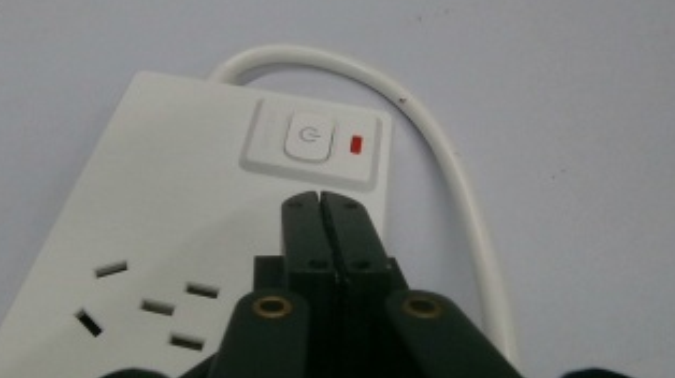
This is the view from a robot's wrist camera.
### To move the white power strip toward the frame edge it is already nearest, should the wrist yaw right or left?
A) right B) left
A

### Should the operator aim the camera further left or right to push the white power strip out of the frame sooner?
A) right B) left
A

